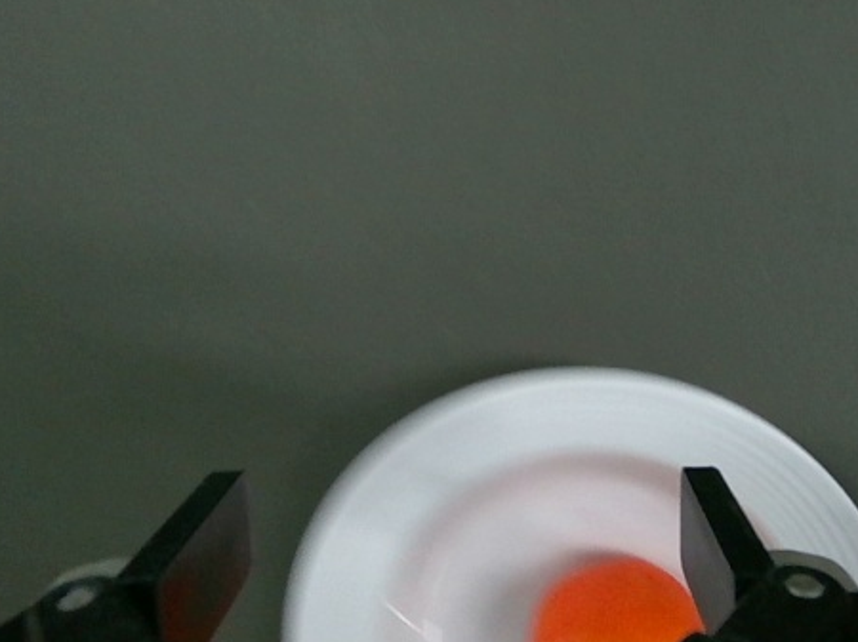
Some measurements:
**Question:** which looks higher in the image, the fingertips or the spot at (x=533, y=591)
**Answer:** the fingertips

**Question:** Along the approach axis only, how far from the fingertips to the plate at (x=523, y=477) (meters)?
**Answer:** approximately 0.107 m

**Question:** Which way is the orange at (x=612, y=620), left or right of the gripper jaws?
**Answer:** right

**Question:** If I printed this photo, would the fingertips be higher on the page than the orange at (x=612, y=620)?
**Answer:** yes

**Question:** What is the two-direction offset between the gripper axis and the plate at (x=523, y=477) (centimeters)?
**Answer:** right 1.3 cm; down 3.6 cm

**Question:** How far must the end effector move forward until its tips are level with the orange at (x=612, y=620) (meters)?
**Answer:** approximately 0.090 m

